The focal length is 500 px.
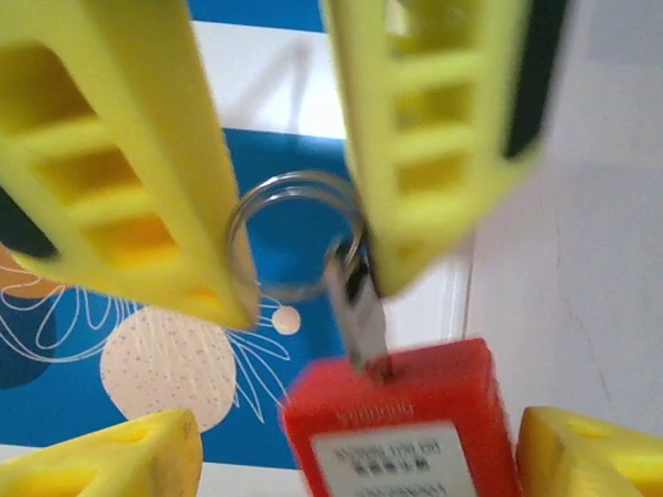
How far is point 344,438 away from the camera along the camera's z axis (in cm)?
8.7

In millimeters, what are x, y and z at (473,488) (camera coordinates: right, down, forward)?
(25, 41, 86)

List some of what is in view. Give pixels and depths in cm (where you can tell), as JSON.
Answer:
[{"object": "key", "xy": [358, 312]}, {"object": "red padlock", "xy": [408, 451], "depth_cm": 8.5}]

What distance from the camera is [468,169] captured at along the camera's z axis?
0.232 ft

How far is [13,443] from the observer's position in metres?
0.64

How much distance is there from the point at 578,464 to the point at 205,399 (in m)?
0.62

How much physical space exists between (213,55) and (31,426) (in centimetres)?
51.7

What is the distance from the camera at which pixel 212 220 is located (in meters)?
0.07

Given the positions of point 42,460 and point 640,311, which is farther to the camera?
point 640,311

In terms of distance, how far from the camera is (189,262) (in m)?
0.07

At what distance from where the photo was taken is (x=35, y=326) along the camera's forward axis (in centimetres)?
63.6

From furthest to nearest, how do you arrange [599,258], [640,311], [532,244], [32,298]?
[32,298] > [532,244] > [599,258] > [640,311]

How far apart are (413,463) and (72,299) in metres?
0.64

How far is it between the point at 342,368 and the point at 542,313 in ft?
1.07

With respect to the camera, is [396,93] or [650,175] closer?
[396,93]

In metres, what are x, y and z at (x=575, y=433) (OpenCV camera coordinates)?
(0.038, 0.029, 0.077)

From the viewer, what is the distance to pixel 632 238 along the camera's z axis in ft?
0.87

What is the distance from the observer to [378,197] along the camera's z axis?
71 millimetres
